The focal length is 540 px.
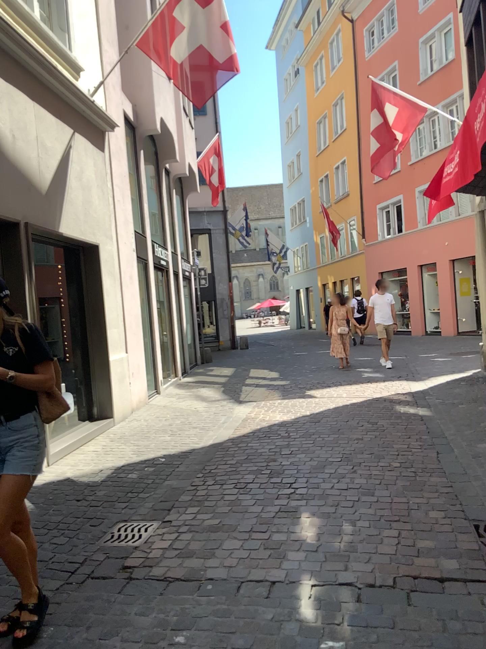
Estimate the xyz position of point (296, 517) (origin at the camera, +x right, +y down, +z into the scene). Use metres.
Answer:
(0.34, 1.28, 3.53)

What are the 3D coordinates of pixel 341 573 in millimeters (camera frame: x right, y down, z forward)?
(503, 1286, 2764)

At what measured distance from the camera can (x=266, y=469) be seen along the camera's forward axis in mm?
4586

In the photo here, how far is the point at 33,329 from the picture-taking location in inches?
101

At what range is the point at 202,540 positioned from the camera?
10.8 feet

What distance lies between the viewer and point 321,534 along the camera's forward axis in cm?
324

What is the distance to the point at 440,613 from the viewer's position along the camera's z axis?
7.78 ft

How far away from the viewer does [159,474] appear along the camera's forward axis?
15.5 ft

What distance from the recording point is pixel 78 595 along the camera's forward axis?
2.80 meters

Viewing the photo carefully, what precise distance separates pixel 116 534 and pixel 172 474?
1.23m

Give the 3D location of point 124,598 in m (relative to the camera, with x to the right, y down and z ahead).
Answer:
(-0.61, 1.39, 2.71)

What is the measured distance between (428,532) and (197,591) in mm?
1444

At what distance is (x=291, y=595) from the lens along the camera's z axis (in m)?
2.58

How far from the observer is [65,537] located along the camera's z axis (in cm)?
351
